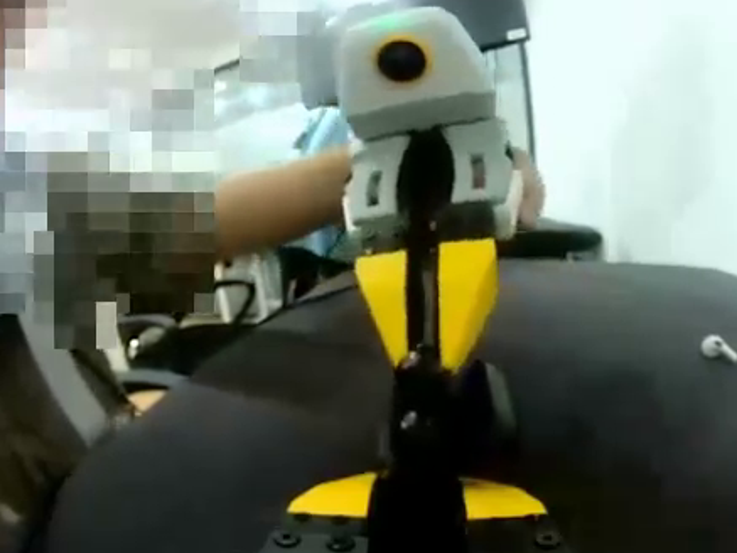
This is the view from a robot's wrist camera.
### Report the depth value at the spot at pixel (x=435, y=98). Give it in cm. Answer in a sentence.
Seen from the camera, the spot at pixel (x=435, y=98) lies at a depth of 15.3 cm.

### Which is nearer to us in this shot, the spot at pixel (x=328, y=548) or the spot at pixel (x=274, y=471)? Answer in a sentence.
For the spot at pixel (x=328, y=548) versus the spot at pixel (x=274, y=471), closer to the camera is the spot at pixel (x=328, y=548).

### Give the depth of the spot at pixel (x=515, y=405) relative to the camera. Give it in cm. Answer in a sentence.
The range from the camera to the spot at pixel (x=515, y=405) is 16.3 cm.

### Find the distance between the spot at pixel (x=594, y=393) and the camera. Give it in cm. Answer in a sentence.
The estimated depth of the spot at pixel (x=594, y=393) from the camera is 15.7 cm.

